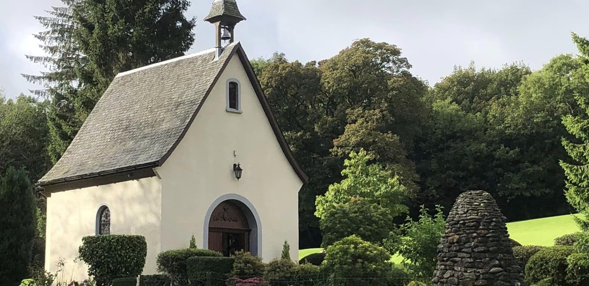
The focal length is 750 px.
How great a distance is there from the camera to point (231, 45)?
25374 millimetres

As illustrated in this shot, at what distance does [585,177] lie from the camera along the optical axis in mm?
29068

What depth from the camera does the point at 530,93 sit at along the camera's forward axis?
183ft

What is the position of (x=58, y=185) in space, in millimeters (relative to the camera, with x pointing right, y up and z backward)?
(-8392, -1513, -26666)

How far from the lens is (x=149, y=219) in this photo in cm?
2300

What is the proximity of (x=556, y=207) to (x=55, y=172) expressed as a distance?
40486 mm

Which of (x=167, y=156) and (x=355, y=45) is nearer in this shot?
(x=167, y=156)

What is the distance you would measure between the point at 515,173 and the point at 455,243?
4028cm

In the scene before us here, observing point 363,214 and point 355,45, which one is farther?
point 355,45

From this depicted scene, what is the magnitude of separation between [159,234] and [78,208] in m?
4.75

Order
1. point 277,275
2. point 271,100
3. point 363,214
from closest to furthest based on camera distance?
point 277,275, point 363,214, point 271,100

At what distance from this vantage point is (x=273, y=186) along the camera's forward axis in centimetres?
2605

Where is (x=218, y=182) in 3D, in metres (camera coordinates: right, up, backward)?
(-2.46, -1.28, -24.37)

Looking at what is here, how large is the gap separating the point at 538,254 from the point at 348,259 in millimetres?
5528

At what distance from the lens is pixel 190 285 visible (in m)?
20.3

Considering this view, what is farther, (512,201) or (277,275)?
(512,201)

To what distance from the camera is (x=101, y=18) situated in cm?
4052

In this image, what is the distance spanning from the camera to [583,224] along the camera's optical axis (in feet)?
86.8

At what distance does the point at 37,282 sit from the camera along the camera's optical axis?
2177 centimetres

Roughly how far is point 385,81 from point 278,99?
24.3 feet

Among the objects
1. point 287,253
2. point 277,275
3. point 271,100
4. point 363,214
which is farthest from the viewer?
point 271,100

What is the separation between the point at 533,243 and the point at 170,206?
62.5 ft

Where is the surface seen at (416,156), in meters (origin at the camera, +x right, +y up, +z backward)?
(9.08, -1.01, -56.18)
